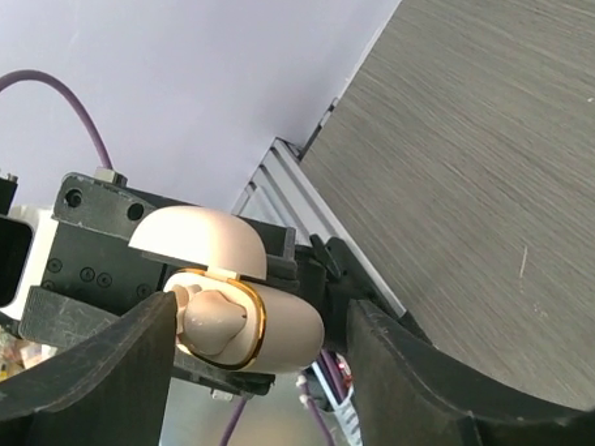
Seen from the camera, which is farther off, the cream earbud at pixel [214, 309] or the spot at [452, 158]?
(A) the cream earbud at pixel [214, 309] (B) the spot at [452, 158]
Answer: B
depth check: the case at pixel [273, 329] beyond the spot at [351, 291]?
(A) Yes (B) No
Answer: B
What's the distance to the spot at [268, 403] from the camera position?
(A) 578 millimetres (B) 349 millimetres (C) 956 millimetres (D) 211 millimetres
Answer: A
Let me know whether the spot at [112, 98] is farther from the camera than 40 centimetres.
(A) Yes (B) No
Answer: A
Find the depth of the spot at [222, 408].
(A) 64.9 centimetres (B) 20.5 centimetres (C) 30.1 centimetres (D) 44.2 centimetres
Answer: A
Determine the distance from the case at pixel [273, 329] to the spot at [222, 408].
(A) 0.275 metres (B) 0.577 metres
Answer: B
